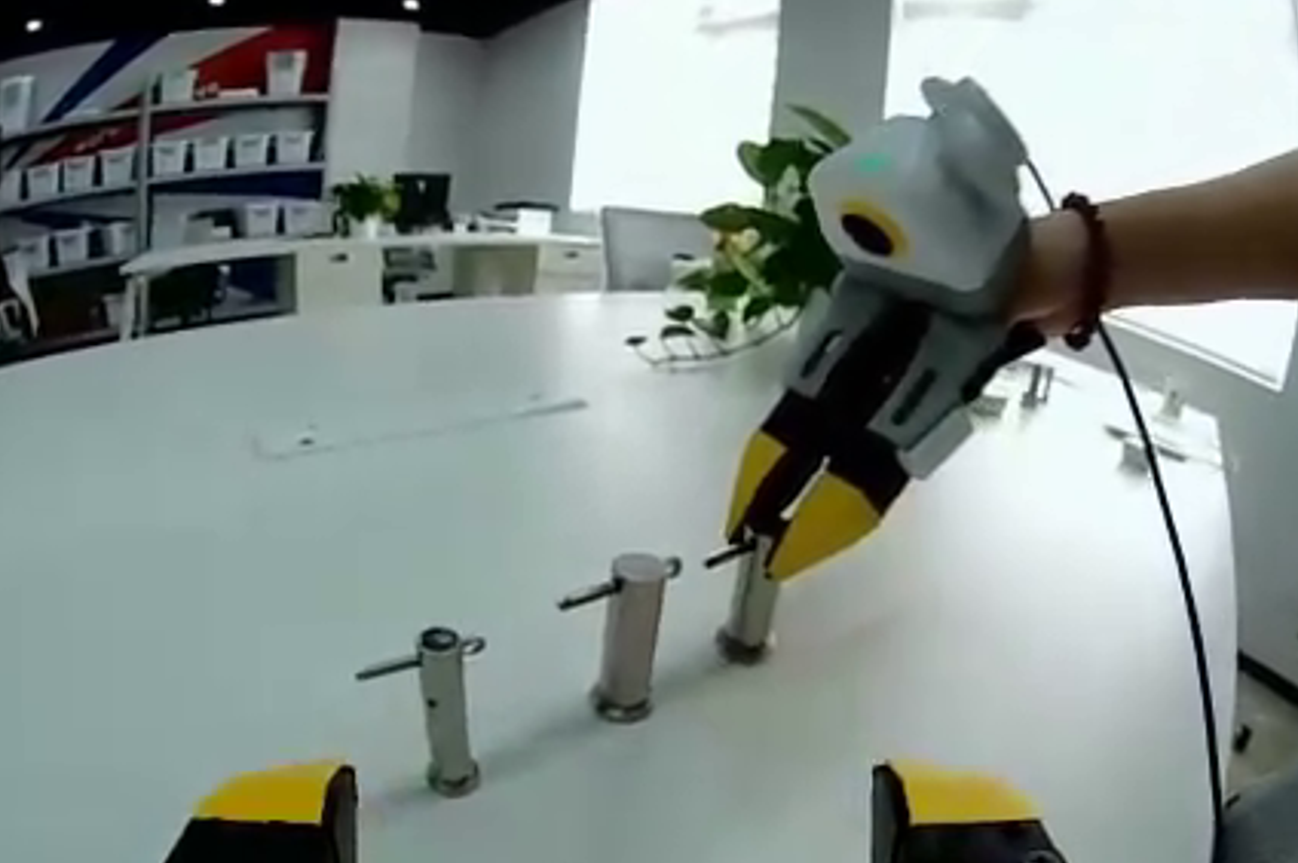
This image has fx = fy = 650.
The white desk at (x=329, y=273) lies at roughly 106 in from the camera.
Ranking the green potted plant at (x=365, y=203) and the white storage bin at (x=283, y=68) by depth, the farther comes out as the white storage bin.
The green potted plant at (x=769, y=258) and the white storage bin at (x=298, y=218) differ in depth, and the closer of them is the green potted plant.
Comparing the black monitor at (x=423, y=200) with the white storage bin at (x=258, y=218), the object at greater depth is the white storage bin.
